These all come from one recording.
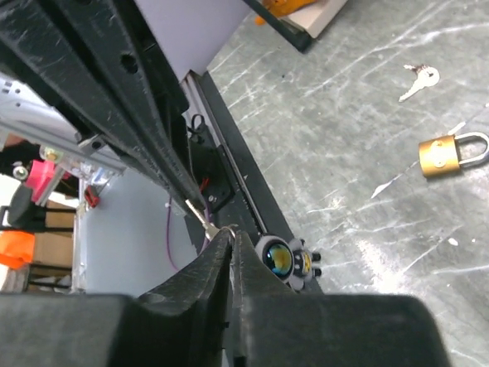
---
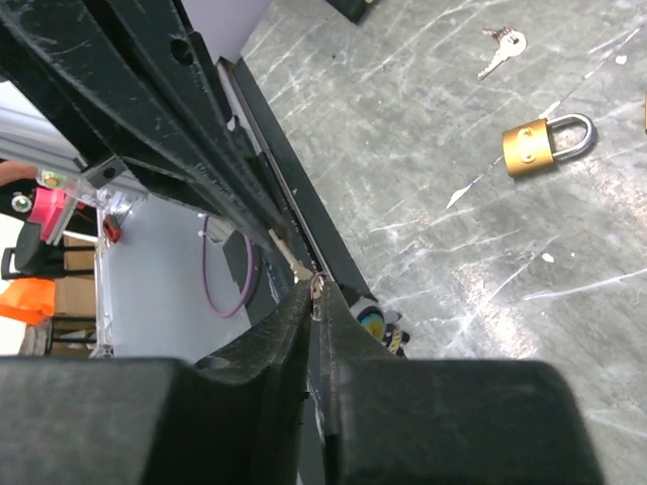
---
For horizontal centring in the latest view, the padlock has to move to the left.
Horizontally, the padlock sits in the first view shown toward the right.
